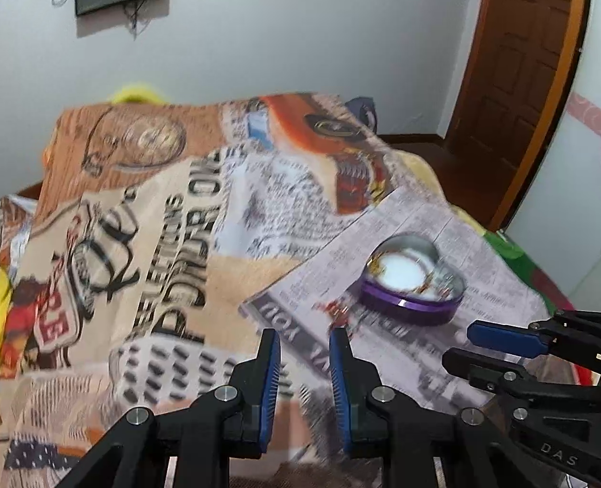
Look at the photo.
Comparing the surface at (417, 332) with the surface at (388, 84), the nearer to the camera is the surface at (417, 332).
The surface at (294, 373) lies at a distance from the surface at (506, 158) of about 202.4 cm.
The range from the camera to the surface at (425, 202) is 40.7 cm.
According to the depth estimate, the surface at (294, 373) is 20.1 cm from the camera.
